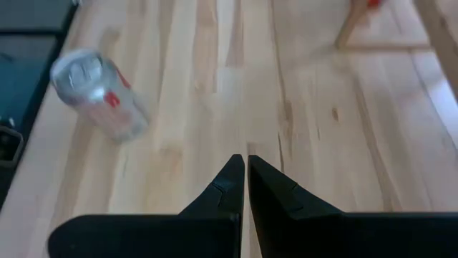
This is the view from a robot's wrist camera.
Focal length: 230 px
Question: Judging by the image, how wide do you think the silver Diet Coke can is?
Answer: approximately 2.4 in

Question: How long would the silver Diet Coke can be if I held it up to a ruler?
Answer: approximately 5.0 in

